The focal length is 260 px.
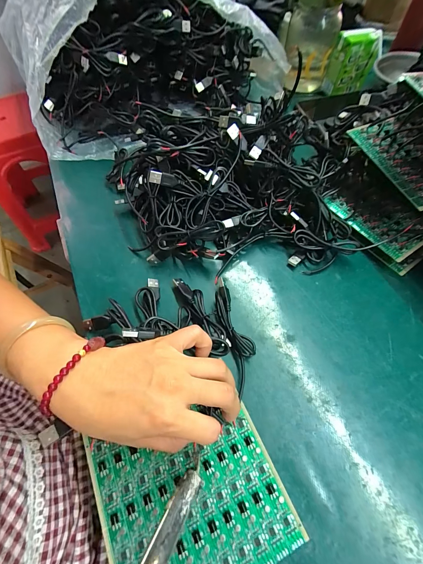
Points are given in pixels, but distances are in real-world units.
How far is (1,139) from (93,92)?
2.303 ft

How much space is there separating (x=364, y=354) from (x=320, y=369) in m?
0.052

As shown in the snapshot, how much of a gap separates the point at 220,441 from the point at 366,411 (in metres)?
0.142

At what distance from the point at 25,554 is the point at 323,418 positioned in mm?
279

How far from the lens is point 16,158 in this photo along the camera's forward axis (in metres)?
0.898

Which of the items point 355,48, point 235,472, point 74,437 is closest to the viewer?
point 235,472

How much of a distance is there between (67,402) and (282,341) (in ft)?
0.670

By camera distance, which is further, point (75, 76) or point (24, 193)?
point (24, 193)

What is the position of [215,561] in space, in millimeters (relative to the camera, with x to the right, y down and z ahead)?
(3, 210, 197)

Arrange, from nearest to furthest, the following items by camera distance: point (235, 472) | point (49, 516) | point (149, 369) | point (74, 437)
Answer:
1. point (149, 369)
2. point (235, 472)
3. point (49, 516)
4. point (74, 437)

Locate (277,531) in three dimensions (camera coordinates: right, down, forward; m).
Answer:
(0.052, 0.196, 0.206)

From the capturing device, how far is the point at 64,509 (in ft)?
0.872

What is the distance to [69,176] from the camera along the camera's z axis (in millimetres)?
395

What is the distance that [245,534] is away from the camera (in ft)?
0.672

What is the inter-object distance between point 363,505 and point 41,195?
163.1cm

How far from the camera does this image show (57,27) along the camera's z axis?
296 mm

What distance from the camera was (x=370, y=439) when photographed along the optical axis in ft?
0.785

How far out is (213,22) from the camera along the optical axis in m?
0.456

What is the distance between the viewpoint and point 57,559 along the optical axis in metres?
0.248

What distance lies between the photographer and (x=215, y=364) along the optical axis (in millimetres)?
216

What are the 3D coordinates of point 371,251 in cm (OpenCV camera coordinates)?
(20.5, -3.9, 33.6)

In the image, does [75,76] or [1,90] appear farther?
[1,90]
